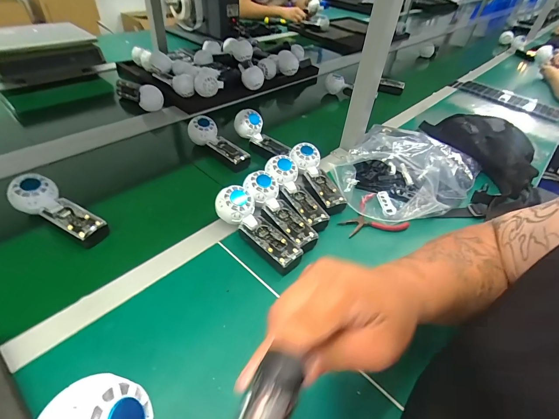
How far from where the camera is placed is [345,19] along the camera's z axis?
6.161 feet

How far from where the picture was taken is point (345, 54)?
1403mm

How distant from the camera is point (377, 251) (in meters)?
0.51

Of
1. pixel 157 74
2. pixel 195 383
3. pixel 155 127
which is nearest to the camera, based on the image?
pixel 195 383

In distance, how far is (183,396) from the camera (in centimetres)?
33.6

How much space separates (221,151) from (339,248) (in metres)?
0.33

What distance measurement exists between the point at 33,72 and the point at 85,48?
0.522ft

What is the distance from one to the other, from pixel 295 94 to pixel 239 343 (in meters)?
0.92

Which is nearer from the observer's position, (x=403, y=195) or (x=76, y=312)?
(x=76, y=312)

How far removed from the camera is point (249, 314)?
15.87 inches

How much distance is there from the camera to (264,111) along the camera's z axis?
1058mm

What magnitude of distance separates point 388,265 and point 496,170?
21.46 inches

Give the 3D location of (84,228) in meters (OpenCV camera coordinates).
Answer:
(-0.299, 0.029, 0.464)

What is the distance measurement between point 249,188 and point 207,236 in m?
0.11

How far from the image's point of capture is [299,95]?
1.09 m

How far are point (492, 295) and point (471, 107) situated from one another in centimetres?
94.6

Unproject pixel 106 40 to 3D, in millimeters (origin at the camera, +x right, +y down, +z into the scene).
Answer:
(-727, -709, 1273)

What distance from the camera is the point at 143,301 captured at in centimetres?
40.7

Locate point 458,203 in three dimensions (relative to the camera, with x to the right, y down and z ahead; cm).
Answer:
(35.7, -1.2, 60.3)

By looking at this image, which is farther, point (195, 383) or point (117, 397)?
point (195, 383)

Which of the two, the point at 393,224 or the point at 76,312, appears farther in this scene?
the point at 393,224

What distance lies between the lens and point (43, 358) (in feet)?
1.14

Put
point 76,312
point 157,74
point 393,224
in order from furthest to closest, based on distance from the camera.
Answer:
point 157,74
point 393,224
point 76,312
